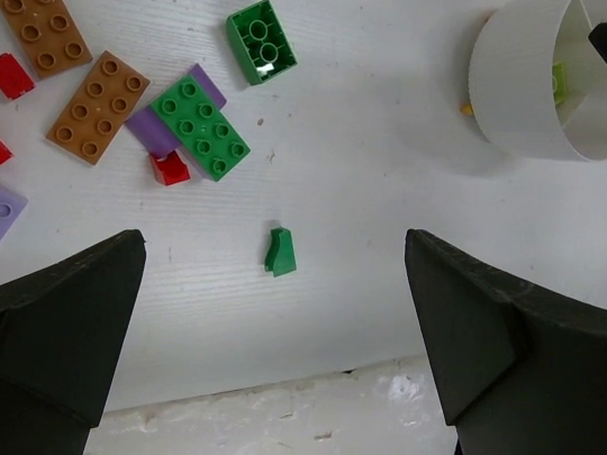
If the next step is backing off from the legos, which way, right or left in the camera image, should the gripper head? right
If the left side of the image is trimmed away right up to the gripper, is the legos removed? yes
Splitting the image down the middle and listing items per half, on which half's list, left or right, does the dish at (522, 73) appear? right
